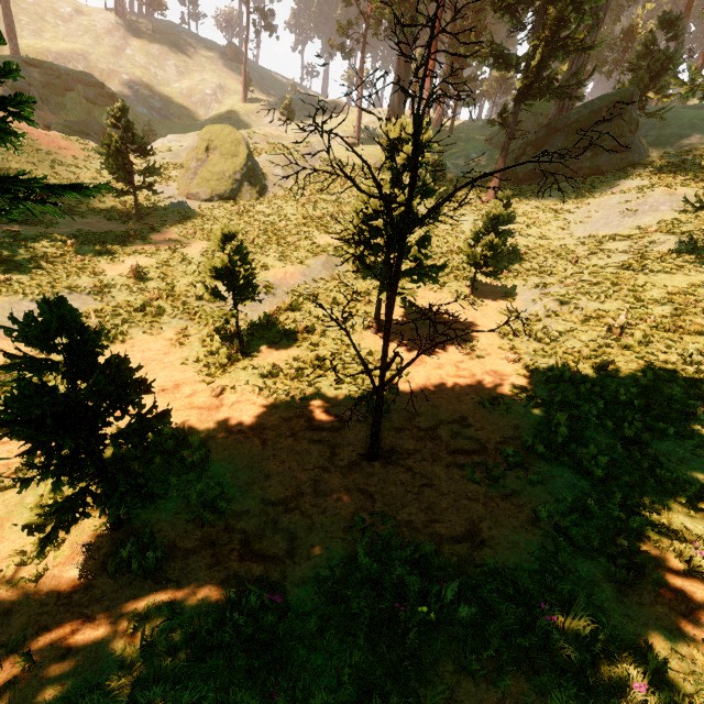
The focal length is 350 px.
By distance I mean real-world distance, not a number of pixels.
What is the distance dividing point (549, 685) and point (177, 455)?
6244 millimetres

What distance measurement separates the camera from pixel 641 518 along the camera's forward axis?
5398 millimetres

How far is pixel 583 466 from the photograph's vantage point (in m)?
6.46

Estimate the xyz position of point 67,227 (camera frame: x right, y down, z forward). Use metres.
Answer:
(-15.22, -6.68, 18.84)

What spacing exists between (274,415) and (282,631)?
450 cm

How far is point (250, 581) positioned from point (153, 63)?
2967 inches

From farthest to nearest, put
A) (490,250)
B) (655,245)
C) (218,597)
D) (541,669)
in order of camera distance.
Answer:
(655,245) → (490,250) → (218,597) → (541,669)

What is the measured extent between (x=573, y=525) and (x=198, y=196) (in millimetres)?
26820

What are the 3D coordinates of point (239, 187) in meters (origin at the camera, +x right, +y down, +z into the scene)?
(-7.81, -11.39, 24.39)

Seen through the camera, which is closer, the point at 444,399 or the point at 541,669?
the point at 541,669

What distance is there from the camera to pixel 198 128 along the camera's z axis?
1881 inches

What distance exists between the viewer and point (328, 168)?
105ft

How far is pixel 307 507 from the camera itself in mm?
5945

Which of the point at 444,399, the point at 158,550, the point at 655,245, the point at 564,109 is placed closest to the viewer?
the point at 158,550

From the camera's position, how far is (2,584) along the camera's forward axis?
463 centimetres

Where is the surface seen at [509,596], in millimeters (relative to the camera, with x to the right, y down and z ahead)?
(2042, 3167, 4555)

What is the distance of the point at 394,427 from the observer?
7.86 m

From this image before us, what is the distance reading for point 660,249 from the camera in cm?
1538

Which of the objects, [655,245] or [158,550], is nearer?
[158,550]

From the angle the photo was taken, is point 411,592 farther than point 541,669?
Yes

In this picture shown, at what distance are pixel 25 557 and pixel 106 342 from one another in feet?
24.1

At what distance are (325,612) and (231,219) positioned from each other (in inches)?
873

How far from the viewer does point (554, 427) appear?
7.49 meters
